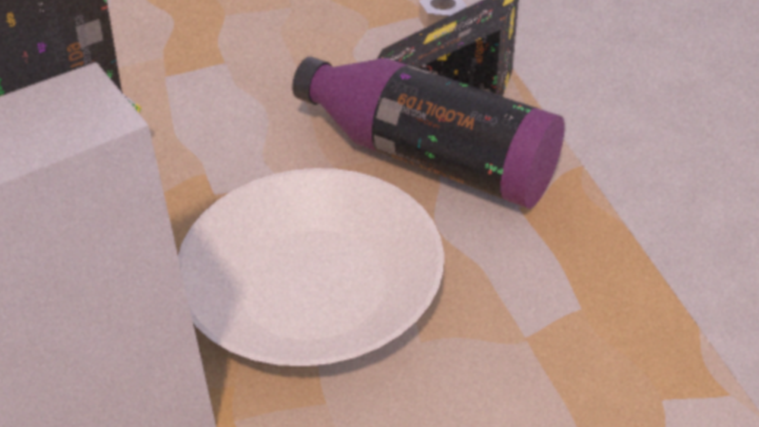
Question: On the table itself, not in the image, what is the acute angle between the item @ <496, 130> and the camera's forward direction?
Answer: 58°

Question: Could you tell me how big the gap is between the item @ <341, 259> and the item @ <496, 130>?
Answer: 0.028 meters

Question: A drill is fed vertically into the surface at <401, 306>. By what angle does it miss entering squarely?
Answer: 38°

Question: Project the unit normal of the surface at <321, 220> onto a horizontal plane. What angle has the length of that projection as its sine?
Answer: 29°

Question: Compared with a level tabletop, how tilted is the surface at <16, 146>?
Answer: 0°

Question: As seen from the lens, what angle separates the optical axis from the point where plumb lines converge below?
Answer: 46°

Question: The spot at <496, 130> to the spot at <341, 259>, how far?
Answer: 0.114 meters

